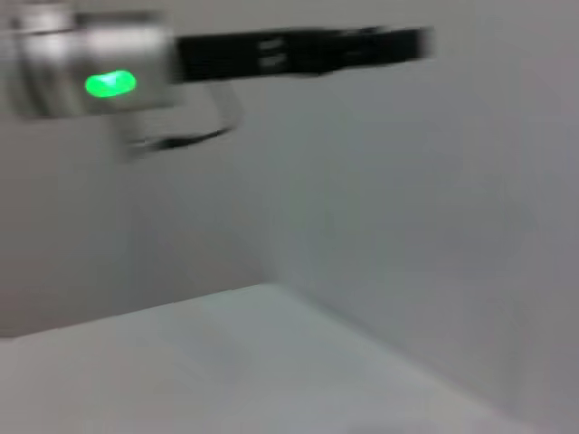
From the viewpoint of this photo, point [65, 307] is 911 mm away.
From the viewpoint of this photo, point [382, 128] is 556 mm away.
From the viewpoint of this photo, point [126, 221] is 896 mm away.
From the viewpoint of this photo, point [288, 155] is 718 mm away.
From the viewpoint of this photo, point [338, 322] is 688 mm away.
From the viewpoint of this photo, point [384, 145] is 559 mm away.
